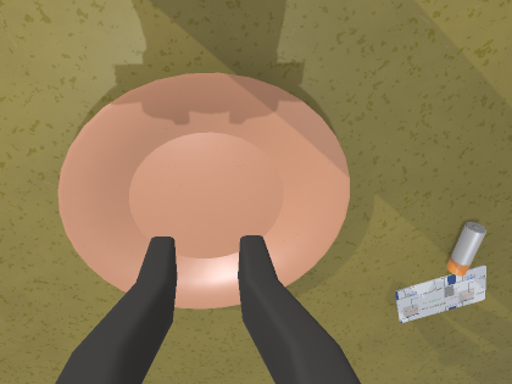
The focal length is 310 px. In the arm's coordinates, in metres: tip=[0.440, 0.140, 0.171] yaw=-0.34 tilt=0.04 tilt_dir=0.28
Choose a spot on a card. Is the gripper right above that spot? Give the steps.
Card: at (441, 294)
Spot straight below the gripper: (202, 140)
Gap right in the picture ~ 0.234 m
Gap up in the picture ~ -0.175 m
Picture right, in the arm's axes = (cos(yaw), sin(yaw)) = (cos(-0.34), sin(-0.34)) = (0.943, -0.333)
Picture up, in the arm's axes = (-sin(yaw), cos(yaw)) = (0.333, 0.943)
Move = gap right * picture right + gap up * picture up = 0.234 * (0.943, -0.333) + (-0.175) * (0.333, 0.943) = (0.162, -0.243) m
Target = tip + move = (0.440, 0.140) + (0.162, -0.243) = (0.602, -0.103) m
Distance to move = sqrt(0.162**2 + (-0.243)**2) = 0.292 m
Lined up (within 0.02 m)? 0.292 >= 0.02, so no
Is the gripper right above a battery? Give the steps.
Battery: at (466, 248)
Spot straight below the gripper: (202, 140)
Gap right in the picture ~ 0.222 m
Gap up in the picture ~ -0.102 m
Picture right, in the arm's axes = (cos(yaw), sin(yaw)) = (cos(-0.34), sin(-0.34)) = (0.943, -0.333)
Picture up, in the arm's axes = (-sin(yaw), cos(yaw)) = (0.333, 0.943)
Move = gap right * picture right + gap up * picture up = 0.222 * (0.943, -0.333) + (-0.102) * (0.333, 0.943) = (0.175, -0.170) m
Target = tip + move = (0.440, 0.140) + (0.175, -0.170) = (0.615, -0.030) m
Distance to move = sqrt(0.175**2 + (-0.170)**2) = 0.244 m
Lined up (within 0.02 m)? 0.244 >= 0.02, so no
